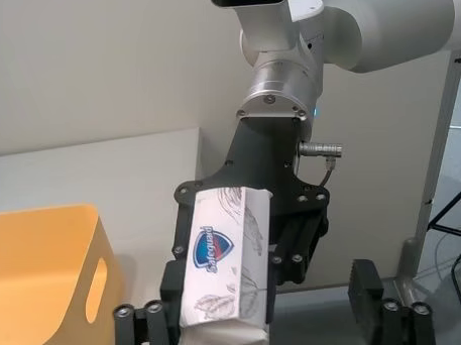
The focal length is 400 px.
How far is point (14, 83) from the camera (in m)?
0.82
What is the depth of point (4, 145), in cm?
91.1
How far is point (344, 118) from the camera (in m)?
0.97
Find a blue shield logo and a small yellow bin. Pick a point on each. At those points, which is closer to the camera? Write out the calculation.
Blue shield logo: pixel (213, 246), depth ≈ 14.2 cm
Small yellow bin: pixel (29, 279), depth ≈ 57.9 cm
Compare the depths: 14.2 < 57.9
Closer to the camera: blue shield logo
